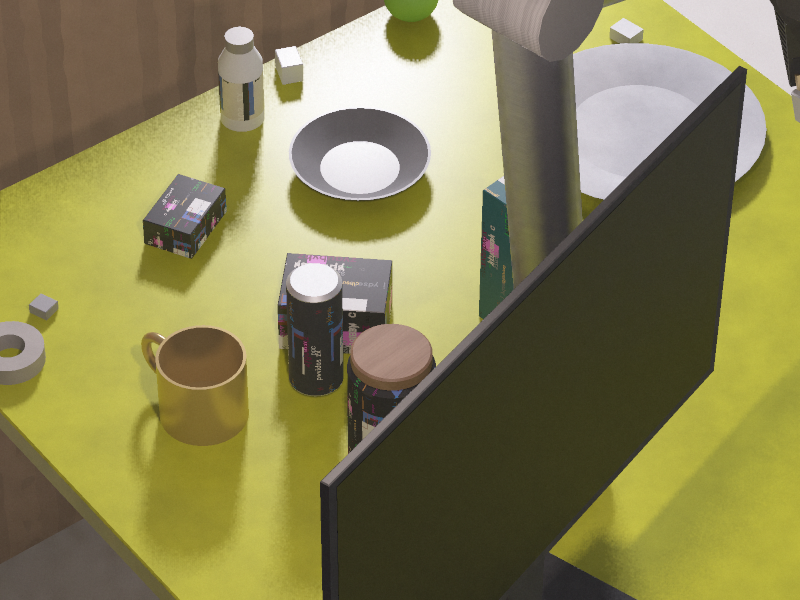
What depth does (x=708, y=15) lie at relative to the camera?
4779 millimetres

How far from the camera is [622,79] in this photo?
10.463ft

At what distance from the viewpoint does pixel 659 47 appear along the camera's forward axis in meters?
3.212

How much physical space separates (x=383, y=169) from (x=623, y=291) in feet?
2.295

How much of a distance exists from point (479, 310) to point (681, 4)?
1970mm

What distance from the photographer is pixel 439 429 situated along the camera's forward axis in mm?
2234

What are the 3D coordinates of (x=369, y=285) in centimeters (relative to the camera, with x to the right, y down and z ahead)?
(-3.0, -1.4, 287.9)

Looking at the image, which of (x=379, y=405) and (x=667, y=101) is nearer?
(x=379, y=405)

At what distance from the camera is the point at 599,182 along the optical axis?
3.062 m

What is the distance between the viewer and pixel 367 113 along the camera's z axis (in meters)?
3.124

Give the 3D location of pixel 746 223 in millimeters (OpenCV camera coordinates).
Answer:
(355, -78, 3035)

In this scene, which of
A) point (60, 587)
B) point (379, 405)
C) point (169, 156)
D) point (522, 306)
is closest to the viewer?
point (522, 306)

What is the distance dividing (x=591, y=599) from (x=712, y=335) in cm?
26.1

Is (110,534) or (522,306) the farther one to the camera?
(110,534)

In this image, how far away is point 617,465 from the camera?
259.1cm

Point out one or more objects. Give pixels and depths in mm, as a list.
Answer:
- block (289,65): 3175 mm
- mug (200,383): 2861 mm

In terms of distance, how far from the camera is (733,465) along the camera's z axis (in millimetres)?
2792

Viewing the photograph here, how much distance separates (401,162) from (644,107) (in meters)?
0.275
